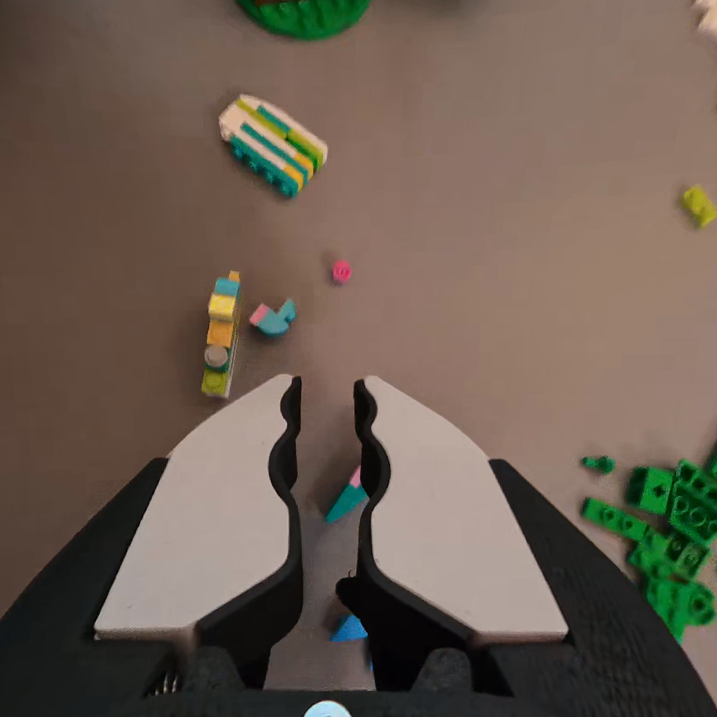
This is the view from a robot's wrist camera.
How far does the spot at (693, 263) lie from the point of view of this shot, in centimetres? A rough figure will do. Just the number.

21

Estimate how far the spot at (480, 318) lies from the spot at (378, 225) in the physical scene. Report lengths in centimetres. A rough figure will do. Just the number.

6

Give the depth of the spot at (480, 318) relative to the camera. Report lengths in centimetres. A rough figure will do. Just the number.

20

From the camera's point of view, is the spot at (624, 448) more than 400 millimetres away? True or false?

False.

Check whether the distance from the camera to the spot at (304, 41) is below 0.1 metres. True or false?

False.

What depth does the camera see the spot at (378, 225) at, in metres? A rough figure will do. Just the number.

0.20

